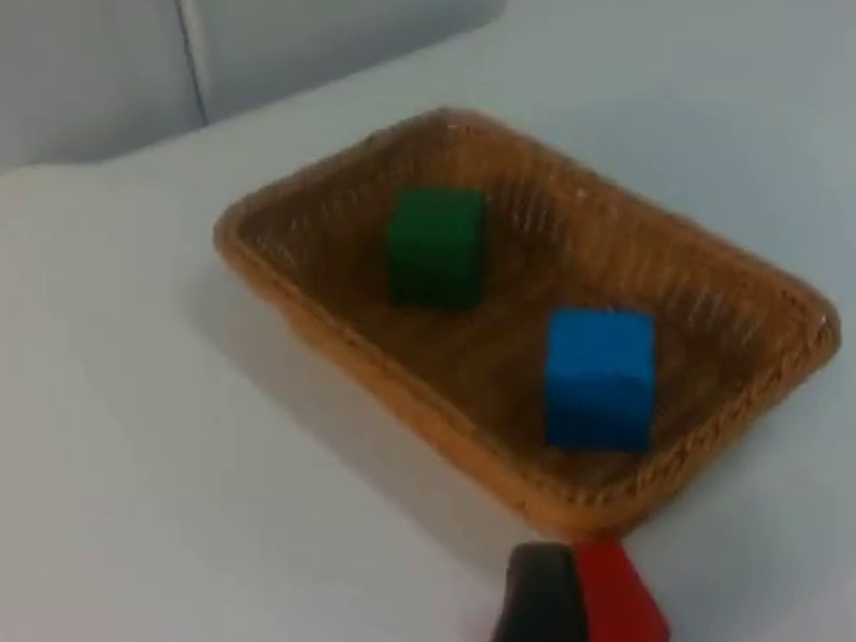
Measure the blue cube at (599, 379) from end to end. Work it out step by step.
Real span ≈ 6.7 cm
Edge pixels: (599, 312), (599, 450)
Apparent span = 450 - 312 = 138 px
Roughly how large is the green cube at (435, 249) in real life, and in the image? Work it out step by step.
Real span ≈ 6.6 cm
Edge pixels: (435, 188), (435, 306)
Apparent span = 306 - 188 = 118 px
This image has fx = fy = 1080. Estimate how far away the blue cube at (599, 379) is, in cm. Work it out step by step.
Distance = focal length * real span / apparent span = 1080 * 6.7 / 138 = 52.4 cm
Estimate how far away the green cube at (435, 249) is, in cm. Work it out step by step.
Distance = focal length * real span / apparent span = 1080 * 6.6 / 118 = 60.4 cm
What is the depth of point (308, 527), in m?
0.507
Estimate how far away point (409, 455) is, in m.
0.541
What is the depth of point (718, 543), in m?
0.500
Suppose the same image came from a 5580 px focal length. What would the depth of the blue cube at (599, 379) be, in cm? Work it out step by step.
Distance = focal length * real span / apparent span = 5580 * 6.7 / 138 = 270.9 cm
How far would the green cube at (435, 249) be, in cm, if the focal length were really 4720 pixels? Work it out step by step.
Distance = focal length * real span / apparent span = 4720 * 6.6 / 118 = 264.0 cm
